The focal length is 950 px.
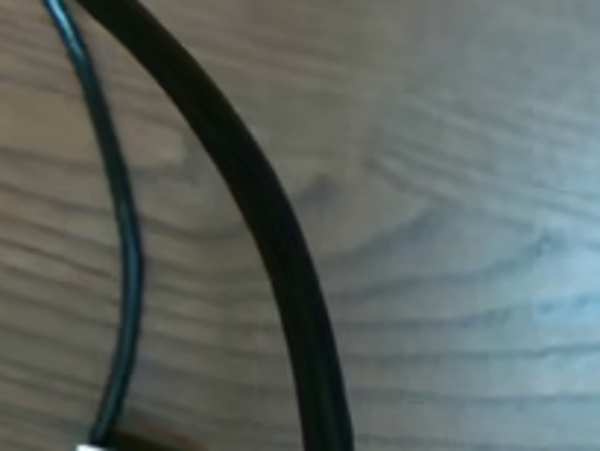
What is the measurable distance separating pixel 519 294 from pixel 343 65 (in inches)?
3.01

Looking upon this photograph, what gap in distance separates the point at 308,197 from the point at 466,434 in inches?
2.98

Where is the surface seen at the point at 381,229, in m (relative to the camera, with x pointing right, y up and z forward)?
(0.022, -0.001, 0.253)

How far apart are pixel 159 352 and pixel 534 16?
13.4 cm

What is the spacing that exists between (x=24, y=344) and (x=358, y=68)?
0.117m

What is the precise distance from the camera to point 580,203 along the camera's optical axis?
24.8cm

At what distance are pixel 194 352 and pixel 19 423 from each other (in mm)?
52

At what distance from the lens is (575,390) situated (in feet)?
0.811

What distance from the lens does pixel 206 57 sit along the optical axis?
0.258 metres

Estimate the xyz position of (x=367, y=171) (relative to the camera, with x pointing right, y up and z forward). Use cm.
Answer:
(1.8, 1.4, 25.3)

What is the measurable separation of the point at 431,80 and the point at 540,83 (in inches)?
1.12

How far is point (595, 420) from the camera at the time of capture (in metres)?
0.247

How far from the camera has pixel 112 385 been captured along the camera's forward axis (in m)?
0.258

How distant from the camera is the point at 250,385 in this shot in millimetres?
256

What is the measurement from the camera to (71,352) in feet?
0.856

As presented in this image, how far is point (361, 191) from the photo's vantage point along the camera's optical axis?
254 mm

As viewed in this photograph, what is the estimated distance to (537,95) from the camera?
0.817 feet

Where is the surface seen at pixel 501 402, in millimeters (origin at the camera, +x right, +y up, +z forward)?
(54, -47, 249)
